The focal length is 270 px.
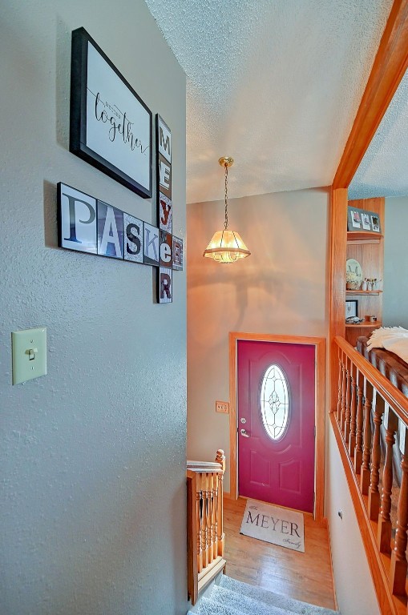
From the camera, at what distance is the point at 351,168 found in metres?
2.12

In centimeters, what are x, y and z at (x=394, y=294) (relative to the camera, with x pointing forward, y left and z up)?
(315, -226, 16)

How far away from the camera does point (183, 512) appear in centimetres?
137

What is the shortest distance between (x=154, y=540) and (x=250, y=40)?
2.20 meters

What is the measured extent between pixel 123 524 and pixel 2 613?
431 mm

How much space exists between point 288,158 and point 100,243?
2.01 m

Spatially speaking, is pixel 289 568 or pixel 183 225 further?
pixel 289 568

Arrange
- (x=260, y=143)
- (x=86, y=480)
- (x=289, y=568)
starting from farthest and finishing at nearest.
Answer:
(x=289, y=568) → (x=260, y=143) → (x=86, y=480)

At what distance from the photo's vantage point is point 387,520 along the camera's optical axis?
1062mm

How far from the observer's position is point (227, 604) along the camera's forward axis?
181cm

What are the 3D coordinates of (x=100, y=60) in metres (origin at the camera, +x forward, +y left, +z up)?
(0.75, 0.29, 0.69)

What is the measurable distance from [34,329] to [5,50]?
0.55m

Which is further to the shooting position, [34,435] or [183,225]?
[183,225]

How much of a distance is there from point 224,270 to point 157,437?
89.1 inches

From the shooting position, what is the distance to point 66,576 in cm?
68

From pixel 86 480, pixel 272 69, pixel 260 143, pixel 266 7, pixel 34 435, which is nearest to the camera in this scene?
pixel 34 435

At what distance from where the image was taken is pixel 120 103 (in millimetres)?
845

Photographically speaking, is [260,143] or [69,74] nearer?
[69,74]

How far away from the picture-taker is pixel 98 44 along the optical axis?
771mm

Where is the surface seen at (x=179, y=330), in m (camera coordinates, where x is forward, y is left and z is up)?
(1.34, 0.12, -0.11)

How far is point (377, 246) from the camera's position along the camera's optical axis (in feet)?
9.86

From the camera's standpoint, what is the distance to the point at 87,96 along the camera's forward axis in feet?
2.32

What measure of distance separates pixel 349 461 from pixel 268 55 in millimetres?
2364
